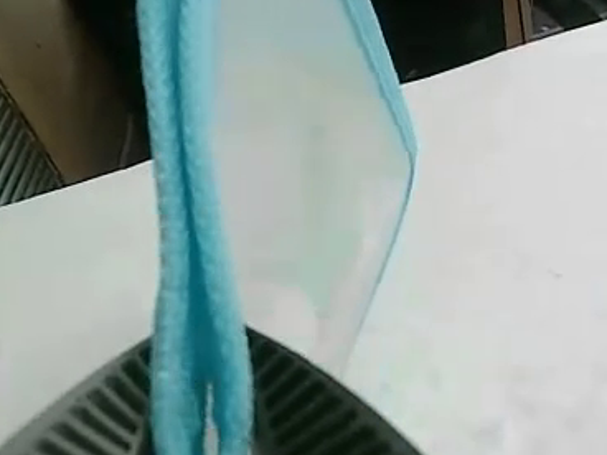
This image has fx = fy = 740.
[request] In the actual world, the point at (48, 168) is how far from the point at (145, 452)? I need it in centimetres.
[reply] 143.5
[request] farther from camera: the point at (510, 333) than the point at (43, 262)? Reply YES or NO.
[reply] NO
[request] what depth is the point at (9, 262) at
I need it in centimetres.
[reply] 48.8
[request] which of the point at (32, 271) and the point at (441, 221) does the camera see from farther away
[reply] point at (32, 271)
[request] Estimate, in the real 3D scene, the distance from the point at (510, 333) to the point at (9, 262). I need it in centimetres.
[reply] 32.6
